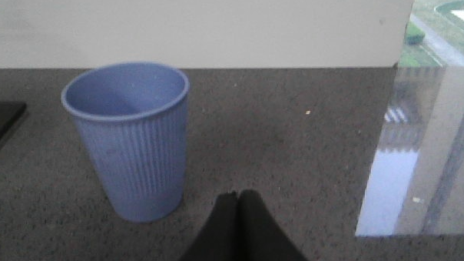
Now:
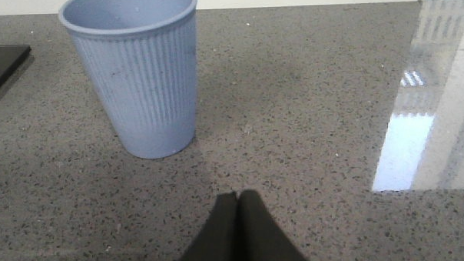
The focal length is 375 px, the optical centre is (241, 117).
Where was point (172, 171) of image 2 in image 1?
[160, 236]
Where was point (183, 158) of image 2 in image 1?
[171, 223]
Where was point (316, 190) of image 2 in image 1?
hidden
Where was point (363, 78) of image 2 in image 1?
[341, 143]
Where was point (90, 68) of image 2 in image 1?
[88, 143]
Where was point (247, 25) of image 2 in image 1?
[235, 86]
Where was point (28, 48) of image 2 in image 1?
[24, 106]
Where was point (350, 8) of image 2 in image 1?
[331, 72]
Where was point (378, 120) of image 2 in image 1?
[355, 187]
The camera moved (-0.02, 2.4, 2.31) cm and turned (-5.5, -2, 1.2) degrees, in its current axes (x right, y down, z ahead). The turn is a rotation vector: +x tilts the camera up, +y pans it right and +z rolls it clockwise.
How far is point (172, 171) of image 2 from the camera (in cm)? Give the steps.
Match in image 1: (160, 236)
Lens distortion: small
With the camera's turn undone = (160, 236) rotated by (5.5, 2, -1.2) degrees = (178, 198)
Shift in y = 198 - 171 = 27 px
Pixels from centre = 198 - 117 = 81 px
Depth = (focal length * move down - pixels from centre * move ahead) / shift = (375 * 2.4 - 81 * 2.31) / 27 = (900 - 187.11) / 27 = 712.89 / 27 = 26.4 cm
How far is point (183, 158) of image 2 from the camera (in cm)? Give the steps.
Match in image 1: (171, 223)
Lens distortion: small
With the camera's turn undone = (171, 223) rotated by (5.5, 2, -1.2) degrees = (188, 186)
Shift in y = 186 - 158 = 28 px
Pixels from centre = 186 - 117 = 69 px
Depth = (focal length * move down - pixels from centre * move ahead) / shift = (375 * 2.4 - 69 * 2.31) / 28 = (900 - 159.39) / 28 = 740.61 / 28 = 26.5 cm
